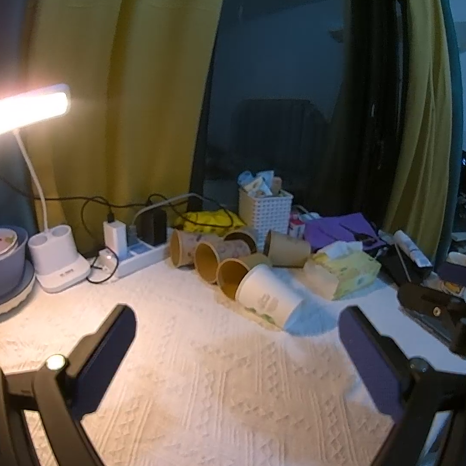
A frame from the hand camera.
Prompt: If I'm facing the camera, should I look to my left or right of the white paper cup at <262, 293> to find the desk lamp at <61, 266>?
[A] right
[B] left
Response: [A]

Prompt: To give the desk lamp at <61, 266> more sideways clearance from the white paper cup at <262, 293>, which way should the desk lamp at <61, 266> be slid in the image, right or left?
[A] right
[B] left
Response: [B]

